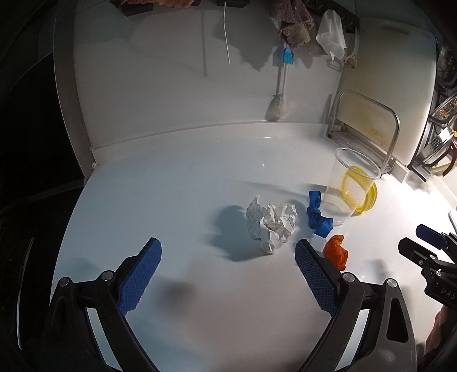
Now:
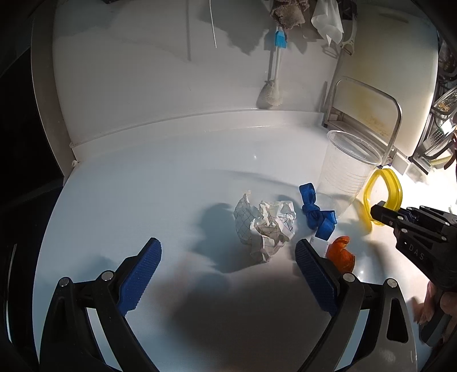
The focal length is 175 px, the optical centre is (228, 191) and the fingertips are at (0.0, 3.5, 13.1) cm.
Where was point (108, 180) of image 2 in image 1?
[129, 183]
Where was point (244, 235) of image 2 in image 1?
[254, 231]
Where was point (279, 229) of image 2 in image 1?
[283, 225]
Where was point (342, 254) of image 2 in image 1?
[336, 249]
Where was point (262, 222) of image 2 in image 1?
[269, 219]
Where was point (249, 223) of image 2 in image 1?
[258, 220]
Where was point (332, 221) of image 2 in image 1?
[330, 224]
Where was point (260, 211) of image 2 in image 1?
[268, 211]
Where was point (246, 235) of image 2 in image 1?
[256, 230]
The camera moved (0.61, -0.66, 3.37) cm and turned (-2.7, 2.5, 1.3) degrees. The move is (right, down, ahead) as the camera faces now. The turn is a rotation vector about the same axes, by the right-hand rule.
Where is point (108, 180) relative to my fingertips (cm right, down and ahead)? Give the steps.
In image 1: (129, 183)
Lens distortion: too large to triangulate
Estimated depth ≈ 23.7 cm
Right of the camera ≈ -19.6 cm
Down from the camera ≈ -1.8 cm
From the fingertips = (right, down, depth) − fingertips = (-19.6, -1.8, 23.7) − (0.0, 3.5, 13.1) = (-19.6, -5.3, 10.6) cm
Would the fingertips close on that exact spot? no
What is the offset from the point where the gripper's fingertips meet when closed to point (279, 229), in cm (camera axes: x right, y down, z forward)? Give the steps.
In image 1: (283, 225)
Lens distortion: small
Without the rotation = (283, 225) rotated by (2.7, -2.5, -1.3) degrees = (275, 215)
Parallax in y = 215 − 229 = -14 px
Pixels from centre = 215 − 191 = 24 px
Depth = (focal length × move down − pixels from centre × move ahead) / parallax = (175 × (-0.66) − 24 × 3.37) / (-14) = (-115.5 − 80.88) / (-14) = -196.38 / (-14) = 14.0 cm
Right of the camera ≈ 4.3 cm
Down from the camera ≈ 3.2 cm
From the fingertips = (right, down, depth) − fingertips = (4.3, 3.2, 14.0) − (0.0, 3.5, 13.1) = (4.3, -0.3, 0.9) cm
Would the fingertips close on that exact spot? maybe
